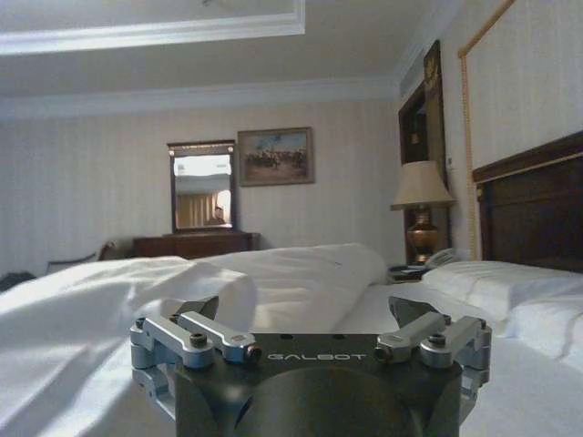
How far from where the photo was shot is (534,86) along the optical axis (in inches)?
61.67

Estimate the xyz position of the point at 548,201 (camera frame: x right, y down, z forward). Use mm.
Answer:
(1078, -81, 1447)

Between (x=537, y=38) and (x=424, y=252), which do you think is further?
(x=424, y=252)

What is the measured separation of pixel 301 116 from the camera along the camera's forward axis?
383.2 cm

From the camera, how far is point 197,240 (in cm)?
334.8

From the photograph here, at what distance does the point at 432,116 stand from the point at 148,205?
9.627 feet

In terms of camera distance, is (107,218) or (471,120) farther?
(107,218)

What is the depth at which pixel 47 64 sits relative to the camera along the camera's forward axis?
10.448 feet

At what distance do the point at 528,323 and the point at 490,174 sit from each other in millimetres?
1196

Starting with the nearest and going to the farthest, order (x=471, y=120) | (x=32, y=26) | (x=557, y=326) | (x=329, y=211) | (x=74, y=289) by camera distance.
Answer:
(x=74, y=289) → (x=557, y=326) → (x=471, y=120) → (x=32, y=26) → (x=329, y=211)

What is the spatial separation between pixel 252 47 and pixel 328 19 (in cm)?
71.1

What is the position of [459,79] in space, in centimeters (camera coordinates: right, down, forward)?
(113.0, -92.1, 230.0)

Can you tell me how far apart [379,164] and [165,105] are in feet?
7.90

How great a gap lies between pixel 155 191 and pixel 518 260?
133.42 inches

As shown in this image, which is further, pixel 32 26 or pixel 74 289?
pixel 32 26

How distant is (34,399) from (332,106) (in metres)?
3.89

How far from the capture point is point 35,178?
3.96 metres

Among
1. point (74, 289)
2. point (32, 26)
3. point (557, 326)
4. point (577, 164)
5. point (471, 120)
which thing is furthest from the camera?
point (32, 26)

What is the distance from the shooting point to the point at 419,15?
2706mm

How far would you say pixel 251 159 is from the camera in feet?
12.60

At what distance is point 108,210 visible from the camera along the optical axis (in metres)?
3.91

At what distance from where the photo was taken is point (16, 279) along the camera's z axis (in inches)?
143.99

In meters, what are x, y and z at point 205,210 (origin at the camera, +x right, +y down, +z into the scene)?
(-0.856, -0.113, 3.828)
